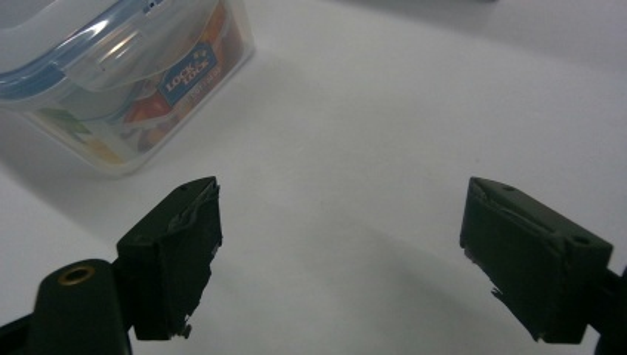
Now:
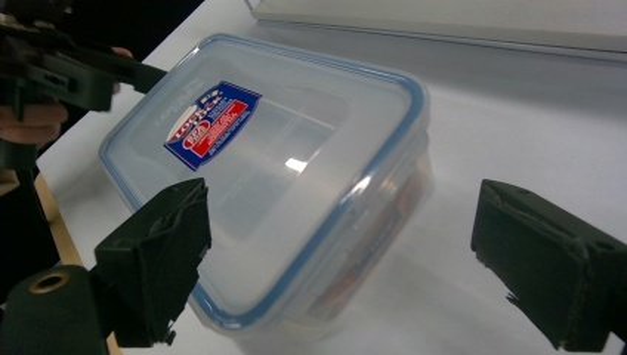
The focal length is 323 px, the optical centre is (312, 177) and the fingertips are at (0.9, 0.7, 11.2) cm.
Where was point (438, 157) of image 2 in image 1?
[256, 24]
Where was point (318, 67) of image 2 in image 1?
out of view
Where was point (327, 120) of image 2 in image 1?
out of view
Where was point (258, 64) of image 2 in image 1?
out of view
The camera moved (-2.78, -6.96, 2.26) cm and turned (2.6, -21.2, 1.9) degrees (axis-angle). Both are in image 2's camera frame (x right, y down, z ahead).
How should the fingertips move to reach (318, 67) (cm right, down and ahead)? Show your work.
Match in image 1: out of view, so can't triangulate
Estimated depth ≈ 15.7 cm
Right of the camera = (x - centre x) × depth / focal length = (318 - 312) × 15.7 / 323 = 0.3 cm
Down from the camera = (y - centre y) × depth / focal length = (67 - 177) × 15.7 / 323 = -5.3 cm
From the fingertips = (right, down, depth) - fingertips = (0.3, -5.3, 15.7) - (0.9, 0.7, 11.2) = (-0.6, -6.0, 4.5) cm
Between the fingers? no
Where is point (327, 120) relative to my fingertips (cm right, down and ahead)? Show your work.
Match in image 1: out of view, so can't triangulate
Estimated depth ≈ 13.5 cm
Right of the camera = (x - centre x) × depth / focal length = (327 - 312) × 13.5 / 323 = 0.6 cm
Down from the camera = (y - centre y) × depth / focal length = (120 - 177) × 13.5 / 323 = -2.4 cm
From the fingertips = (right, down, depth) - fingertips = (0.6, -2.4, 13.5) - (0.9, 0.7, 11.2) = (-0.3, -3.1, 2.3) cm
Between the fingers? no
